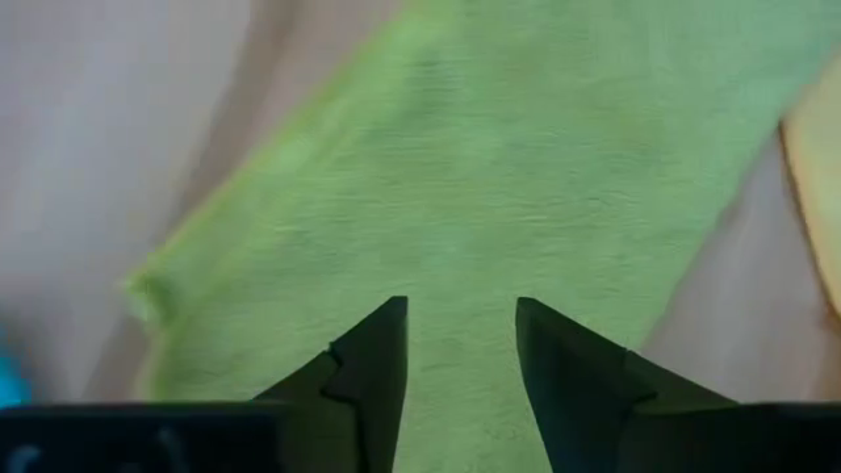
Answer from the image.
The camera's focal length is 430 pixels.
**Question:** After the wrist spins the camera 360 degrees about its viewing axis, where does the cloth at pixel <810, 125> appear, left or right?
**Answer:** right

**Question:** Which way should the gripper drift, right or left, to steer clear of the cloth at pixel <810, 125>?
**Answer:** left

